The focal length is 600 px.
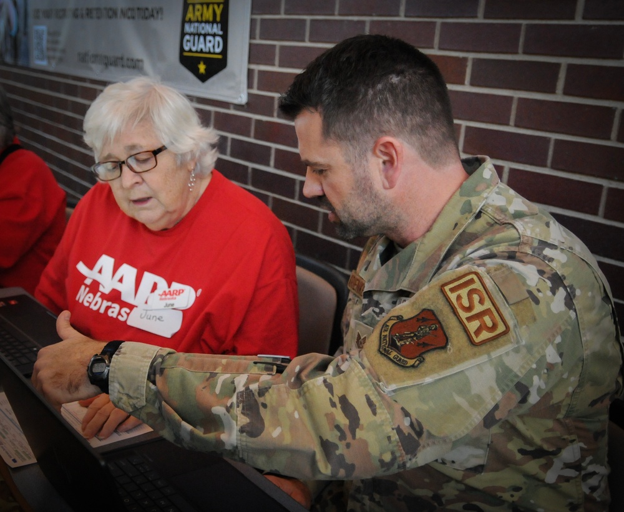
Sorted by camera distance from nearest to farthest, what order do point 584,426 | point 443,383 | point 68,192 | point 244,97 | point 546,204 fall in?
1. point 443,383
2. point 584,426
3. point 546,204
4. point 244,97
5. point 68,192

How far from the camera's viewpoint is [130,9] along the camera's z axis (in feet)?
10.4

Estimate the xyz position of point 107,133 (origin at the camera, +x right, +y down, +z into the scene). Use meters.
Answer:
(-0.59, -0.35, 1.72)

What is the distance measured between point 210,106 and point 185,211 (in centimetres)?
111

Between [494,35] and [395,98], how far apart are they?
0.73 metres

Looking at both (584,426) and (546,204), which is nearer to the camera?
(584,426)

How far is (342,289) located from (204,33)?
150cm

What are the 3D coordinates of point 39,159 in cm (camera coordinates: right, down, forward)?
(-112, -40, 249)

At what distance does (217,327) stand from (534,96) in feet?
3.51

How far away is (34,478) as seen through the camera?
1039 mm

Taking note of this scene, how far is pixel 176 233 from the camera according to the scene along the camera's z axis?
1788 mm

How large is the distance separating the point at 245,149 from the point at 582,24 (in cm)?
150

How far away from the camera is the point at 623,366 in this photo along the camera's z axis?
1187 mm

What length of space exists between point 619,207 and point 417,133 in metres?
0.69

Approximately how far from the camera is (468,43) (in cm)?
177

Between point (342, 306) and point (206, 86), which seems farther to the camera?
point (206, 86)

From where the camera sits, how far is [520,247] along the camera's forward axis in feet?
3.36

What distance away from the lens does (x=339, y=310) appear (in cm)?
177

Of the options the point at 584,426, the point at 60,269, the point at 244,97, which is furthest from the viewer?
the point at 244,97

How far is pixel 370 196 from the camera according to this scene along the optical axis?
1.20m

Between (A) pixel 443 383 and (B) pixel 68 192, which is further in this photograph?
(B) pixel 68 192

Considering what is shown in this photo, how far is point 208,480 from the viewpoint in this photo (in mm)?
1022

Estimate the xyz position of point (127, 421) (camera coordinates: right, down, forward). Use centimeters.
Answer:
(-36, 32, 118)
